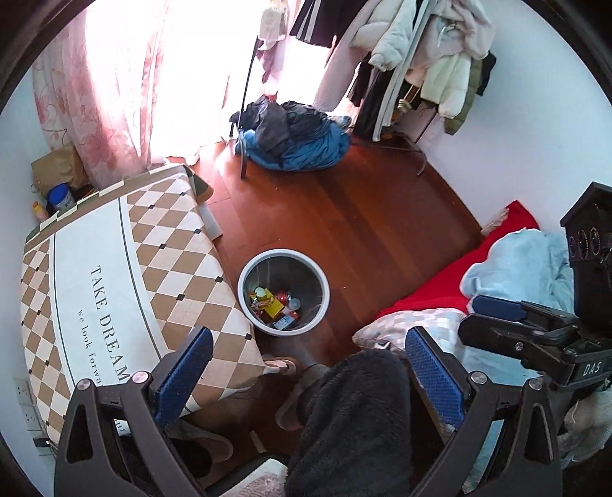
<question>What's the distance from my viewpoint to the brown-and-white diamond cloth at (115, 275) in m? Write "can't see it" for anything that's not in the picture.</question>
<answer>0.354</answer>
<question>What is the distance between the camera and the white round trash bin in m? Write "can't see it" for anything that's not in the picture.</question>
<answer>0.653</answer>
